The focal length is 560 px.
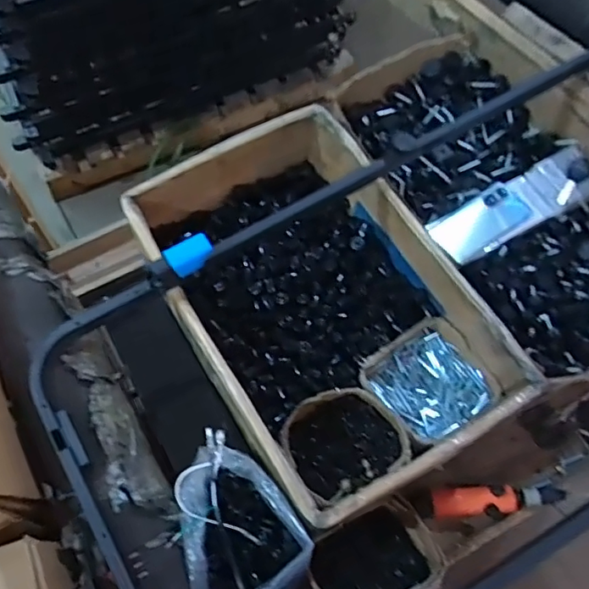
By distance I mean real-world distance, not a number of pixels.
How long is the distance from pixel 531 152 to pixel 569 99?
0.100 m

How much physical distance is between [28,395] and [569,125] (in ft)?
3.004

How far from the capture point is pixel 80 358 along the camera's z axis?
2.184 feet

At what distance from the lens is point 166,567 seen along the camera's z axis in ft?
1.906

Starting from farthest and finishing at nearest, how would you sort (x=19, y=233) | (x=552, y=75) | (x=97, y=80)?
1. (x=97, y=80)
2. (x=552, y=75)
3. (x=19, y=233)

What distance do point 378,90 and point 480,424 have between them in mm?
634

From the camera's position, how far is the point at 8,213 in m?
0.769

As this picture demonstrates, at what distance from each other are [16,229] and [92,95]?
112.6 cm

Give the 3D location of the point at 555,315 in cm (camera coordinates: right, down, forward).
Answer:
(38.2, 3.5, 88.1)

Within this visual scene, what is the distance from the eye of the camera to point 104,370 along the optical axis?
0.682m

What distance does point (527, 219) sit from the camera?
931 mm

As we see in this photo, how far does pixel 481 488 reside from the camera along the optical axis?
83.2 centimetres

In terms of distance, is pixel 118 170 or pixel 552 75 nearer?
pixel 552 75

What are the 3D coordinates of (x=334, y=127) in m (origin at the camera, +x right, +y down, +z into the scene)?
(0.054, -0.244, 0.854)

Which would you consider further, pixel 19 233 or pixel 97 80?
pixel 97 80

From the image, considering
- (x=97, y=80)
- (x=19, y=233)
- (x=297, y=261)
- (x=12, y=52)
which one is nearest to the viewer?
(x=19, y=233)

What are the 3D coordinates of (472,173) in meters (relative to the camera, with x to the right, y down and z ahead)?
(0.307, -0.210, 1.042)

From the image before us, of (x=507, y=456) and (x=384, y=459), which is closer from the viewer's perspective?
(x=384, y=459)

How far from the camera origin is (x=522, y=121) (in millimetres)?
1038

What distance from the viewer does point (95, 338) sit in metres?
0.720

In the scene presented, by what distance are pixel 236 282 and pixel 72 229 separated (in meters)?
1.116

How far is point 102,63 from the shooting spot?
1670mm

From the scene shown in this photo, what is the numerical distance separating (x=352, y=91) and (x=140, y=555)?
0.770 meters
